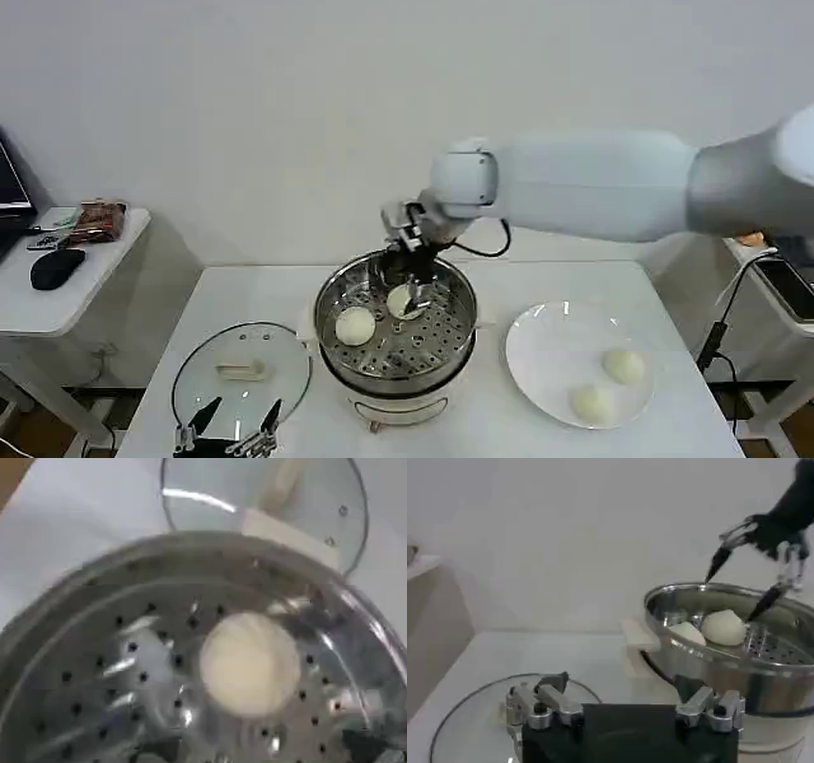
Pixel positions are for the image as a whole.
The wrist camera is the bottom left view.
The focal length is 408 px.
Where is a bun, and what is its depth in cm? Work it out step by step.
Location: (248, 662)
Edge pixels: (213, 629), (286, 702)
Size in the image = √((286 - 213)² + (702 - 629)²) = 103 px
True size ≈ 7.1 cm
Depth = focal length × true size / size in the image = 408 × 7.1 / 103 = 28.1 cm
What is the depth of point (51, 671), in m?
0.273
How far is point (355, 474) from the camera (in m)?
0.563
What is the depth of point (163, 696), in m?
0.294
